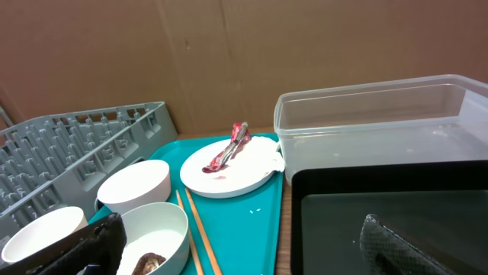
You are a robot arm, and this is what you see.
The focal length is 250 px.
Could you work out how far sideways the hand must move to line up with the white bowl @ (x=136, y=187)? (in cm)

Left 19 cm

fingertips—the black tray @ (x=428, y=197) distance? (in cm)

34 cm

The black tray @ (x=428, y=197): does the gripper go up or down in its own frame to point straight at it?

Down

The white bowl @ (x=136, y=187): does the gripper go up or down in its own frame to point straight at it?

Down

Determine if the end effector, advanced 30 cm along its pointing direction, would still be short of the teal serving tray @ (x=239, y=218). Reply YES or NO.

NO

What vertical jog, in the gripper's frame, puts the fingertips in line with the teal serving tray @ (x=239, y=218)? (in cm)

Down 19 cm

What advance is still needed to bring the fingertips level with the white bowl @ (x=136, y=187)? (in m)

0.29 m

